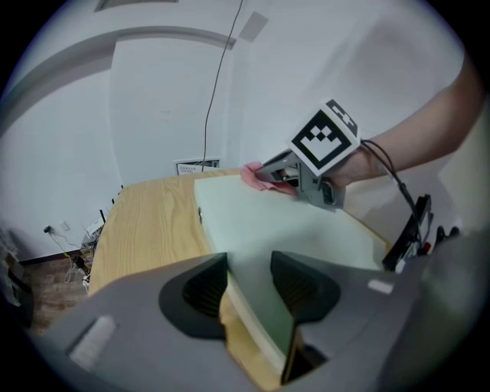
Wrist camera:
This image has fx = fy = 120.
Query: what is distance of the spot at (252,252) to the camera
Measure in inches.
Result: 4.3 inches
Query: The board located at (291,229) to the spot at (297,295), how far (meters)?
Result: 0.082 meters
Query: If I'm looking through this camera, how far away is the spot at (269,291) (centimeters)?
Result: 8.4 centimeters
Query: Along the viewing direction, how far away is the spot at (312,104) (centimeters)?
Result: 31.0 centimeters
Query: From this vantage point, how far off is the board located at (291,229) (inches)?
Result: 5.2 inches
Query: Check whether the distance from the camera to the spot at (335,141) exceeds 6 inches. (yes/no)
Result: no
